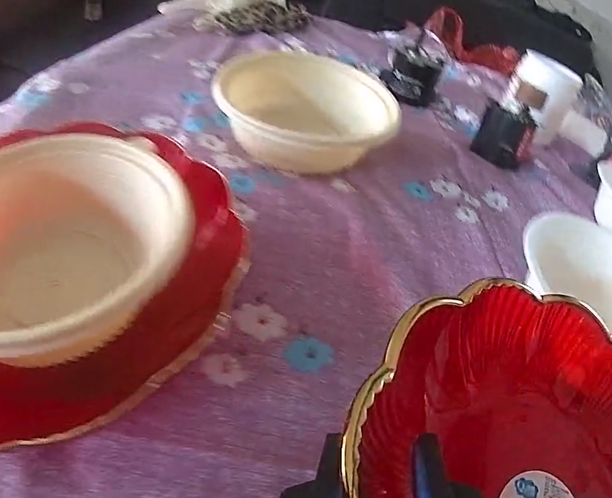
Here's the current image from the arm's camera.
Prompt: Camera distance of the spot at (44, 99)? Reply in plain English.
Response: Along the camera's viewing axis, the spot at (44, 99) is 0.346 metres out.

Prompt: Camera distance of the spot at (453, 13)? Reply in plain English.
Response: Along the camera's viewing axis, the spot at (453, 13) is 1.121 metres out.

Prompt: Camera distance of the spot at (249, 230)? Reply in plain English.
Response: Along the camera's viewing axis, the spot at (249, 230) is 0.283 metres out.

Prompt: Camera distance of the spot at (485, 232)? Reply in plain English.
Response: Along the camera's viewing axis, the spot at (485, 232) is 0.341 metres out.

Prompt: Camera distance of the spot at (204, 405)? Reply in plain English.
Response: Along the camera's viewing axis, the spot at (204, 405) is 0.188 metres out.

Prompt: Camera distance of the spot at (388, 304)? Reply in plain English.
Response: Along the camera's viewing axis, the spot at (388, 304) is 0.257 metres out.

